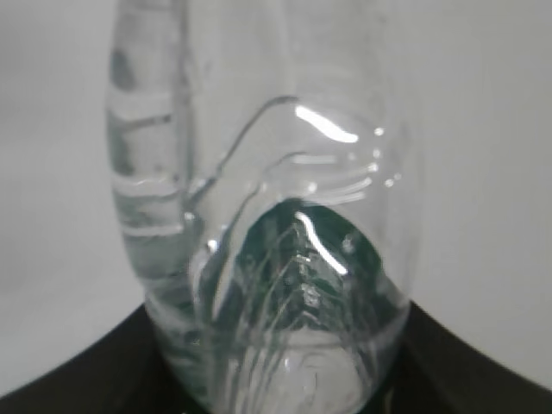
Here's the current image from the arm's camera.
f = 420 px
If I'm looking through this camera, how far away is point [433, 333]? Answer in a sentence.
Point [433, 333] lies at roughly 3.2 in from the camera.
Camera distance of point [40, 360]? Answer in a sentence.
The picture puts point [40, 360] at a depth of 9.8 in.
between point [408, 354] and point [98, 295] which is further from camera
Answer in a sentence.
Of point [408, 354] and point [98, 295], the camera is farther from point [98, 295].
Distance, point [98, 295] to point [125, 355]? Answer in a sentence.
As the crow flies, point [98, 295] to point [125, 355] is 9.6 in.
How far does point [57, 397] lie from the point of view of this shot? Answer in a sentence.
Seen from the camera, point [57, 397] lies at a depth of 2.4 in.
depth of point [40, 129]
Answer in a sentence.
Point [40, 129] appears at a camera distance of 9.4 in.
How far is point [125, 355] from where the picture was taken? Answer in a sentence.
In this image, the depth of point [125, 355] is roughly 3.0 in.
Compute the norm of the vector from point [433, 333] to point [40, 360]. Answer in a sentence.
distance from point [433, 333] to point [40, 360] is roughly 9.7 in
